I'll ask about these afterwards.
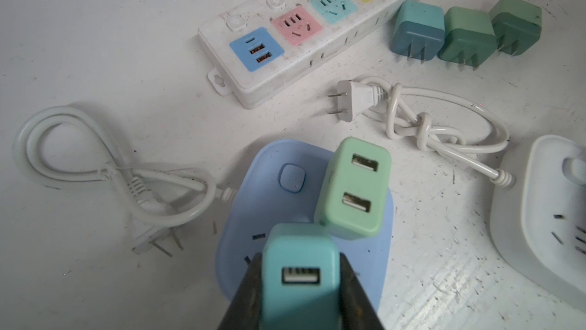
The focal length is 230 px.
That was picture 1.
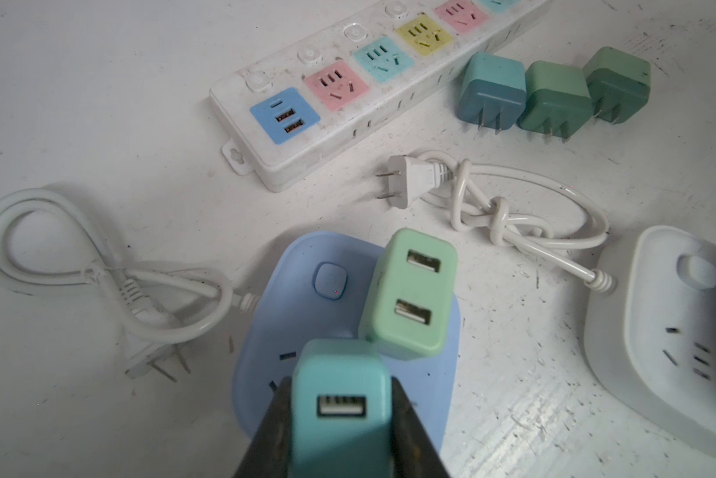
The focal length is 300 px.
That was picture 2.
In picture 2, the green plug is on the right.
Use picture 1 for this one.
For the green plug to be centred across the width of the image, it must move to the left.
